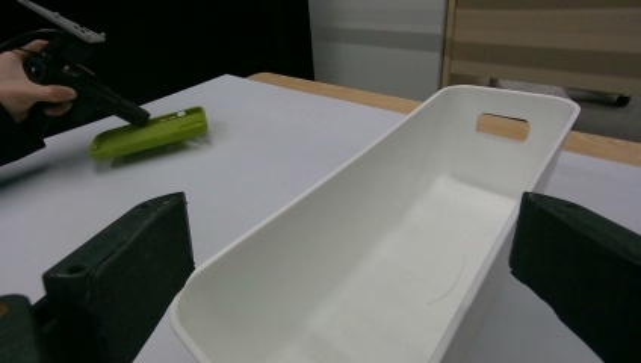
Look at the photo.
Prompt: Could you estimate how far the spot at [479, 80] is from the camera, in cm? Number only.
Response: 169.6

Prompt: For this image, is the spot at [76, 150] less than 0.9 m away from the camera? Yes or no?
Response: yes

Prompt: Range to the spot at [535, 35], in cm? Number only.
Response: 119.5

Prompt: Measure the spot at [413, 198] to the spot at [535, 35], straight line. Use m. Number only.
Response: 1.271

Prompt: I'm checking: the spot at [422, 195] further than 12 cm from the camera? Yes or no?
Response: yes

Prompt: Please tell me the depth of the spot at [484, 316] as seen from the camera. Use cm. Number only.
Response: 20.8

